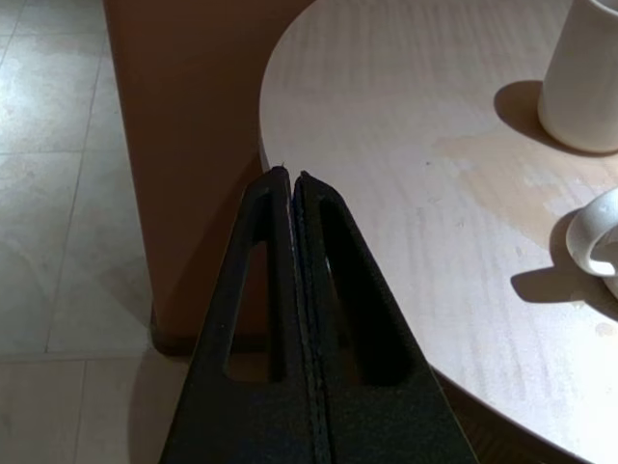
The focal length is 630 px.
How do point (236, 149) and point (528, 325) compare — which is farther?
point (236, 149)

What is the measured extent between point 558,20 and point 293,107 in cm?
26.9

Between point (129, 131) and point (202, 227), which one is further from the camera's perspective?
point (202, 227)

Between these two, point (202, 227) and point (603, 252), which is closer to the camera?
point (603, 252)

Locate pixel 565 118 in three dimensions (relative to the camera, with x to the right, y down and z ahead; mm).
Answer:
(163, -74, 424)

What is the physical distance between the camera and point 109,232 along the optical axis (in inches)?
49.47

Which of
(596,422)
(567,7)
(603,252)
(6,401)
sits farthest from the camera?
(6,401)

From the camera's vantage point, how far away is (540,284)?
13.85 inches

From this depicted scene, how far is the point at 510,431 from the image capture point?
29.3 centimetres

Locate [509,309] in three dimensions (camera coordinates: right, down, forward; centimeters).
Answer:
(10.2, 4.0, 33.8)

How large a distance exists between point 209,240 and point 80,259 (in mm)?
414

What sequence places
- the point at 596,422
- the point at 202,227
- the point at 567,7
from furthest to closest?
the point at 202,227 > the point at 567,7 > the point at 596,422

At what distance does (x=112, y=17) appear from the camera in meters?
0.654

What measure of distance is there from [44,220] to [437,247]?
109.3 cm

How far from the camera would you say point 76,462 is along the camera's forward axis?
3.087ft

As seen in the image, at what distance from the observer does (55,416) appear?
0.985m

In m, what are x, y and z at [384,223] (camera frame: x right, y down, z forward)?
(0.042, -0.005, 0.374)

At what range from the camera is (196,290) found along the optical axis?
100.5cm

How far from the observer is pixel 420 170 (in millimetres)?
410

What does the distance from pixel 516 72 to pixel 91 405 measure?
830 mm

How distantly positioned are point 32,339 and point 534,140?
3.067 ft

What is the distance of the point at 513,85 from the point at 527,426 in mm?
285

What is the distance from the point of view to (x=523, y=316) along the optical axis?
1.097 feet
